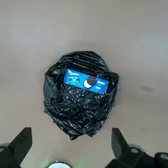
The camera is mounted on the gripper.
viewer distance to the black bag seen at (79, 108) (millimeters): 643
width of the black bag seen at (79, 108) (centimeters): 33.1
